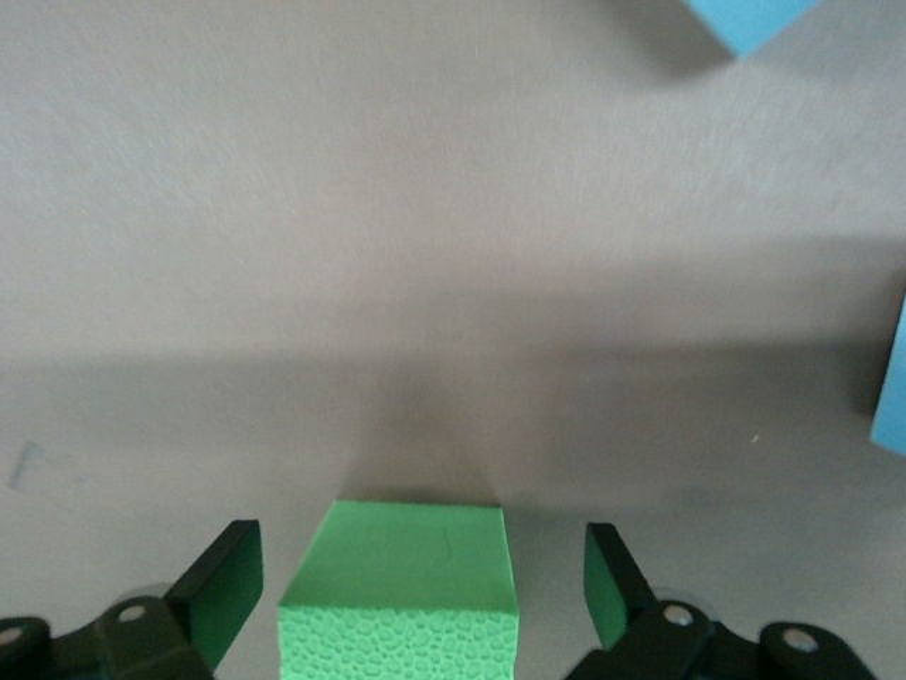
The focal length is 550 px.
Along the viewing direction, how far away is the green block at pixel x=398, y=614? Tell me briefly. Answer: Looks like 13.1 cm.
